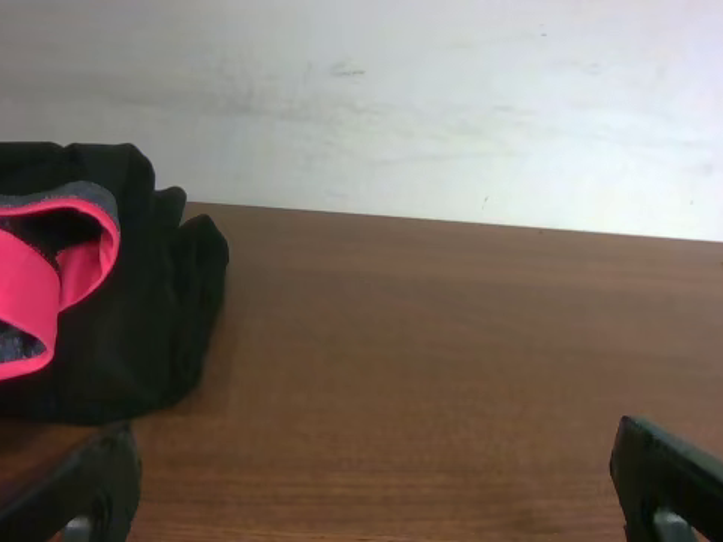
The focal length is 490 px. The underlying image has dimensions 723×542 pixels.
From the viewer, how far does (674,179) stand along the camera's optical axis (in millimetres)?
589

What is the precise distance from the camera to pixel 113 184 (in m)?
0.349

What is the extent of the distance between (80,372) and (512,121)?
498 millimetres

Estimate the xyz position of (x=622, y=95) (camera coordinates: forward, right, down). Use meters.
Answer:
(0.545, 0.300, -0.201)

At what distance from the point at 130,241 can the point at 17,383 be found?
0.343ft

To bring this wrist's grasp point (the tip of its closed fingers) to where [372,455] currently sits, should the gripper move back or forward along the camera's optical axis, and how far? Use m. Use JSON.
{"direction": "forward", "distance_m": 0.206}

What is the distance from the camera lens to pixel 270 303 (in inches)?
17.22

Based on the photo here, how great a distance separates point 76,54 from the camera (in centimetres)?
55.1

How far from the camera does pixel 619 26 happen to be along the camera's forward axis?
0.512 metres

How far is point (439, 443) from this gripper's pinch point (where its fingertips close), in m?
0.235

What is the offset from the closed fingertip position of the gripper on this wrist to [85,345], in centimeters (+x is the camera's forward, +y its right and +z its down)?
(18.6, -15.9, 0.8)

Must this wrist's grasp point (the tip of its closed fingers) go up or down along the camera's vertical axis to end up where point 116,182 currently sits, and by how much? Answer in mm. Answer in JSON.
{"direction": "up", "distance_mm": 96}

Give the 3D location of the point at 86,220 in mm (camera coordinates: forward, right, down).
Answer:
(307, -169, -31)

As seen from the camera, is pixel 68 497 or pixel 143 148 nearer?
pixel 68 497

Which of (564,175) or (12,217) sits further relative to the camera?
(564,175)

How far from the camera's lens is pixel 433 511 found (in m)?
0.271

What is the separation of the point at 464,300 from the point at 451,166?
0.205 meters

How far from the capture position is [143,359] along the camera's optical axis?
11.42 inches

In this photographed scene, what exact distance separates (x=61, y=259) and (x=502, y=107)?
46.8 centimetres

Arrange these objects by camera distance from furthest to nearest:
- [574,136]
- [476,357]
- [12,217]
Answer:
[574,136], [476,357], [12,217]

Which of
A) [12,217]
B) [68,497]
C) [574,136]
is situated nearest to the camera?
[68,497]

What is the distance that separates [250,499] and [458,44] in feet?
1.586

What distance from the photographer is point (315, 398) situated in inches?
13.39

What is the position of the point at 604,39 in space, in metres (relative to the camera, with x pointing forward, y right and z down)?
(0.519, 0.265, -0.252)

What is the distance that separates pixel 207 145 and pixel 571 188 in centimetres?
45.1

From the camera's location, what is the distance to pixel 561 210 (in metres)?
0.615
